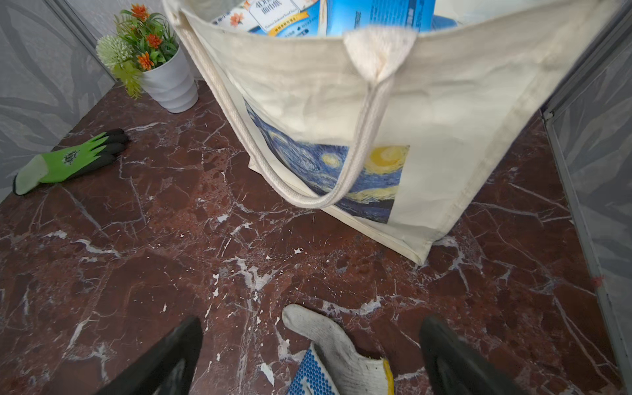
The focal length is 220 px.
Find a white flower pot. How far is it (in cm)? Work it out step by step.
Pixel: (164, 82)
Edge pixels: (154, 100), (191, 70)
Size in the image = sqrt((191 - 154)^2 + (100 - 70)^2) = 48 px
Physical size ≈ 11.0 cm
Distance from the camera = focal length * physical size / size in the image = 220 * 11.0 / 48 = 50.4 cm
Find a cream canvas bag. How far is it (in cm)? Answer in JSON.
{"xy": [427, 113], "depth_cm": 15.7}
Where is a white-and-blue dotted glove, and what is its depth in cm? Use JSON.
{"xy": [335, 355], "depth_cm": 28.8}
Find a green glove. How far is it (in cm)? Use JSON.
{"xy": [68, 161], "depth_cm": 51.7}
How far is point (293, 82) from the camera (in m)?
0.158
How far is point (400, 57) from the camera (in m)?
0.109
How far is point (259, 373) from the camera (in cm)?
29.6
